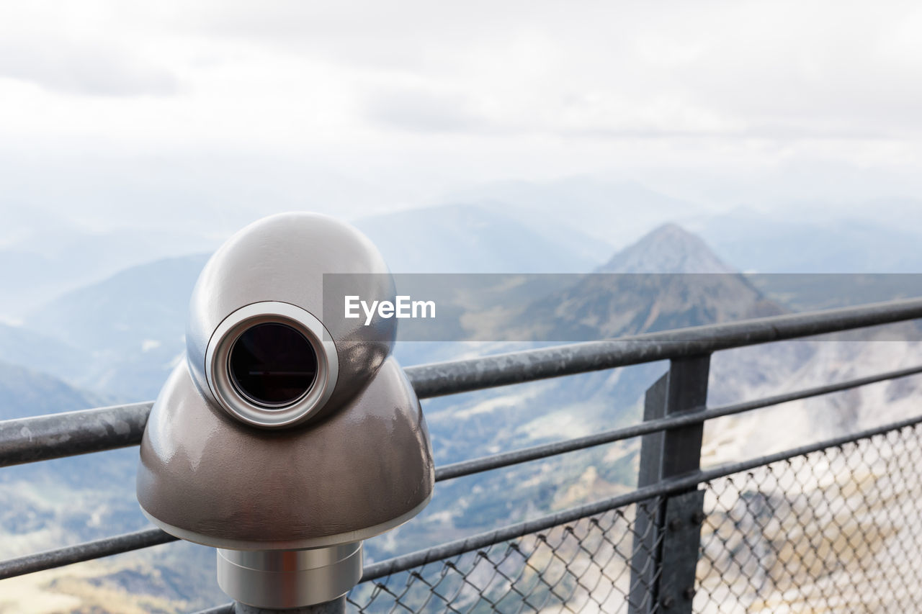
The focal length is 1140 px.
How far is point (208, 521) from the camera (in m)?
1.04
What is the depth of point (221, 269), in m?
1.04
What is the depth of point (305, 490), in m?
1.03
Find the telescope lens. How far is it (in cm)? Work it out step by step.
Pixel: (272, 364)
Edges: (229, 358), (316, 371)
Size in the image = √((316 - 229)² + (371 - 358)²) = 88 px
True size ≈ 8.0 cm
Depth = focal length · true size / size in the image = 1140 · 8.0 / 88 = 103.6 cm
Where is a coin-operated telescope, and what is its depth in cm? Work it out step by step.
Pixel: (287, 417)
Edges: (279, 608), (295, 213)
Size in the image = √((295 - 279)² + (608 - 213)²) = 395 px
True size ≈ 36.0 cm
Depth = focal length · true size / size in the image = 1140 · 36.0 / 395 = 103.9 cm
